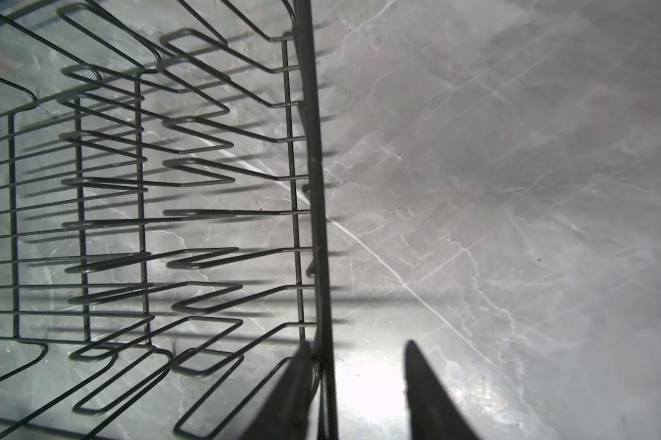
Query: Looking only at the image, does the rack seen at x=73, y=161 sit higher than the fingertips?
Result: Yes.
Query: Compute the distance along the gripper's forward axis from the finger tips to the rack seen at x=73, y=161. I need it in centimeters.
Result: Looks like 20.0 centimeters.
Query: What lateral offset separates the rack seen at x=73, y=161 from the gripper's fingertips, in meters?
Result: From here, 0.306 meters to the left.
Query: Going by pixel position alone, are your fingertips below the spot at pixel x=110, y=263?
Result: Yes.
